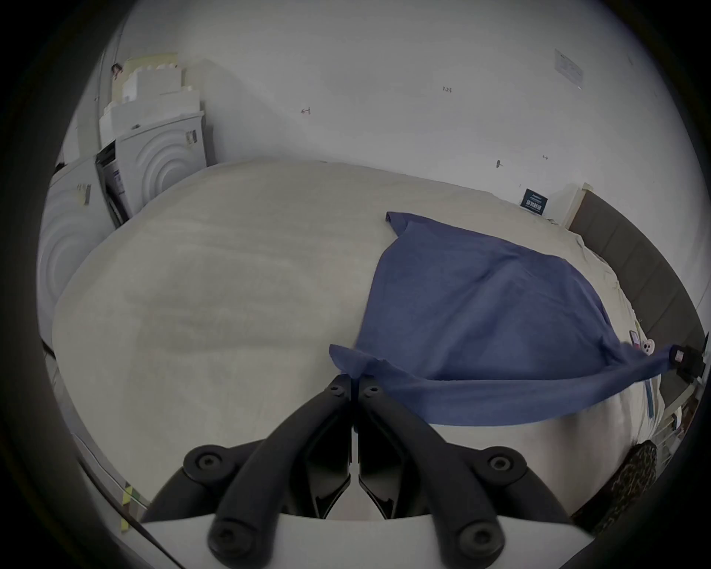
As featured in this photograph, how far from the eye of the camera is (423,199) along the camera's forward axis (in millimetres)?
601

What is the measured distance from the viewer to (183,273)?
0.282m

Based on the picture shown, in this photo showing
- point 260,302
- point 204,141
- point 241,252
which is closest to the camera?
point 260,302

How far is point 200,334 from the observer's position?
0.706ft

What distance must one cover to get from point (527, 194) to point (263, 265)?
1.294 metres

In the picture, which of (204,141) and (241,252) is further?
(204,141)

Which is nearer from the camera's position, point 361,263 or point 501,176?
point 361,263

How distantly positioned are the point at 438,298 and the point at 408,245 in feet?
0.417

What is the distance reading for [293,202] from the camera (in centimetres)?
48.2

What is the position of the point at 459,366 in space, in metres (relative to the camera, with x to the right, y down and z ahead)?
(0.114, 0.089, 0.201)

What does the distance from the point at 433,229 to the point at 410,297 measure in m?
0.196

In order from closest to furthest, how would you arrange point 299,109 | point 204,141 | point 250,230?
point 250,230 < point 299,109 < point 204,141

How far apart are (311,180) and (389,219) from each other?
348 mm

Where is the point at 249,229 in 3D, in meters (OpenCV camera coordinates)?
(-0.215, -0.112, 0.381)

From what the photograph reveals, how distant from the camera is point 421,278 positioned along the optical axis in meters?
0.300

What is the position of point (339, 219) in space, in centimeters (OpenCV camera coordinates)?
(-3.6, -14.1, 43.3)

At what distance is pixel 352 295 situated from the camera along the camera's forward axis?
0.941 ft

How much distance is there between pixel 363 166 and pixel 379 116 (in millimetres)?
266

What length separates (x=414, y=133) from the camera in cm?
78.9

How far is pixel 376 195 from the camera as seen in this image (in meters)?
0.567

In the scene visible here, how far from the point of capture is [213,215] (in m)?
0.422

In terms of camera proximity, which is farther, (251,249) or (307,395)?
(251,249)

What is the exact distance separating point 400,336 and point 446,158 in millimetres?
982
